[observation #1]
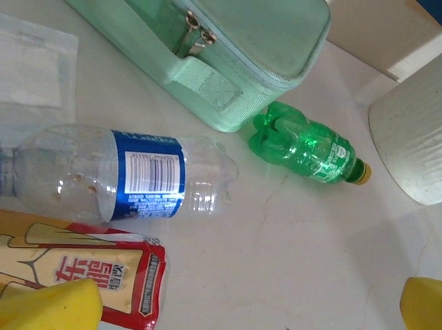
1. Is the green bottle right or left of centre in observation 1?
Right
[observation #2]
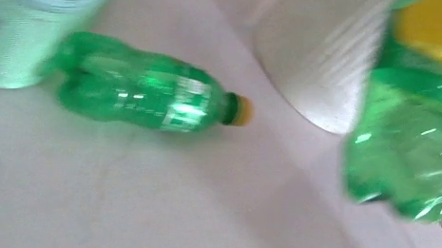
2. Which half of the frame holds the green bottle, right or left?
Left
